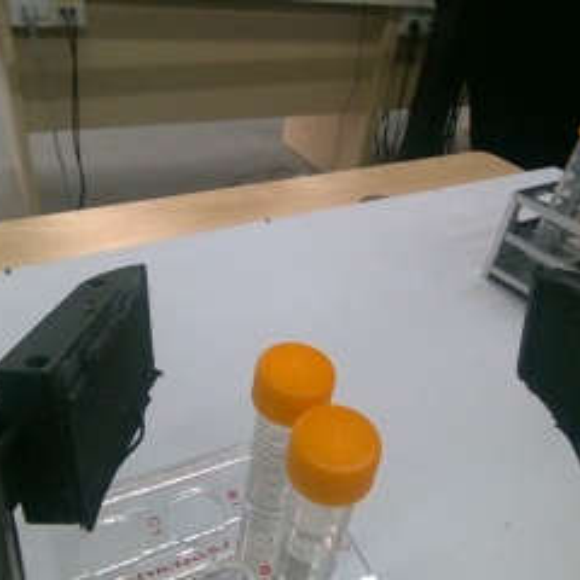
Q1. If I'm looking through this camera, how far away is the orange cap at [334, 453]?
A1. I'd say 113 mm.

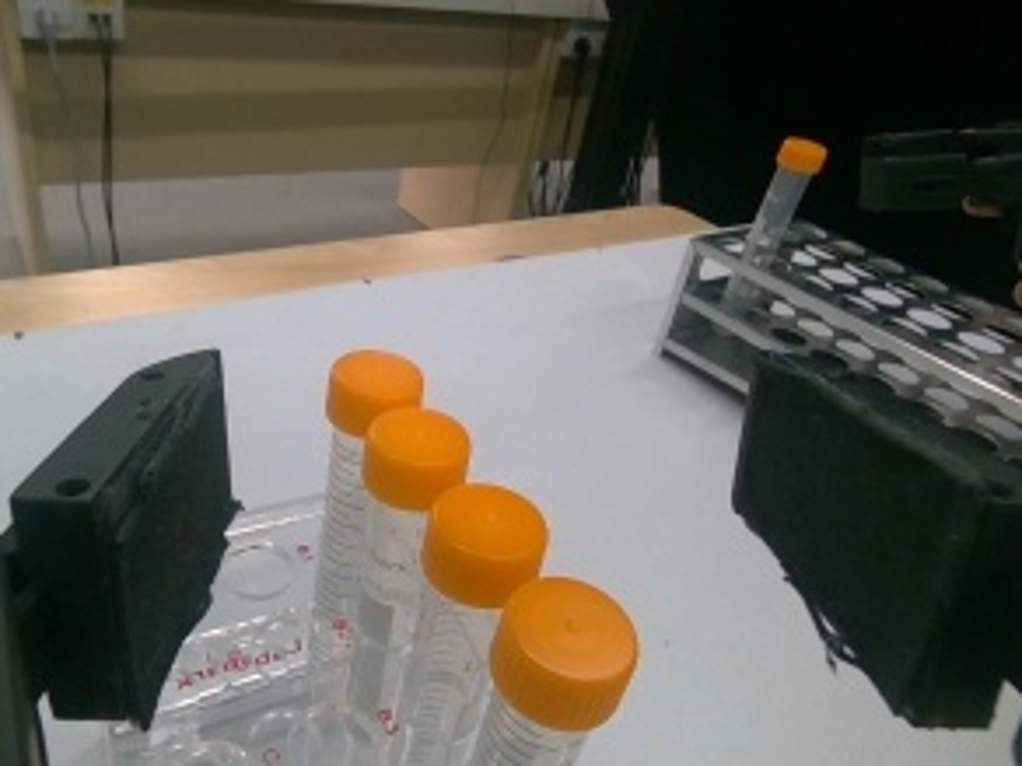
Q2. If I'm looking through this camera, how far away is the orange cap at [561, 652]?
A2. I'd say 110 mm.

